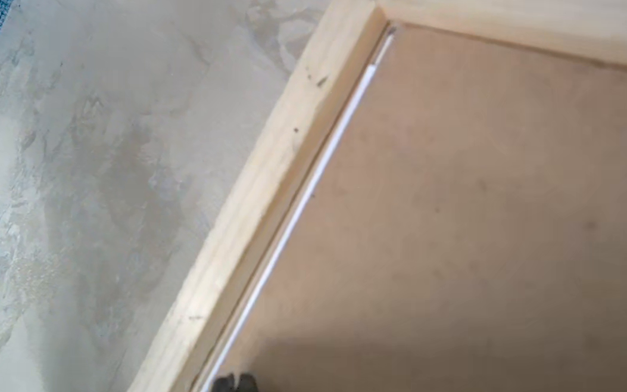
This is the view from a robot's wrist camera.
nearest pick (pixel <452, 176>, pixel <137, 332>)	Pixel <452, 176>.
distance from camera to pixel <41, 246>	20.3 cm.
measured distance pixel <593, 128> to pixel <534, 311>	3.1 cm.
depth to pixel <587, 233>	7.7 cm.
